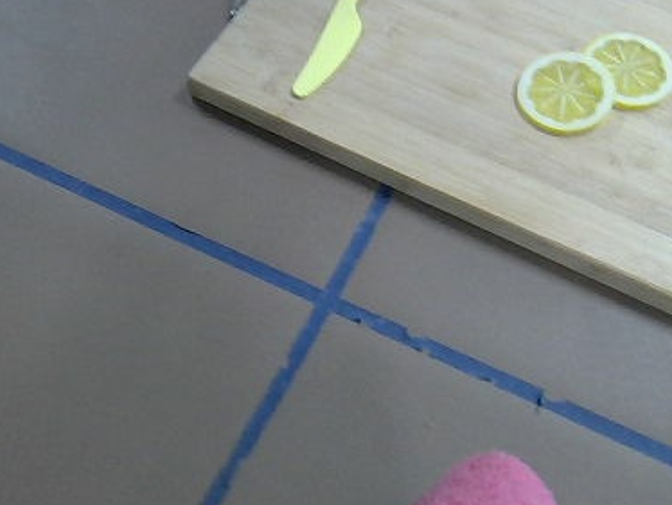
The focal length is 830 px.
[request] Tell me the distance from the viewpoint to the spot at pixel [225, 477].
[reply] Maybe 41.4 cm.
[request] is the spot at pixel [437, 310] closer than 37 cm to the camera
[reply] no
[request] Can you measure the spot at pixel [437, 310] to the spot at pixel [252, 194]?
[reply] Looks like 13.0 cm.
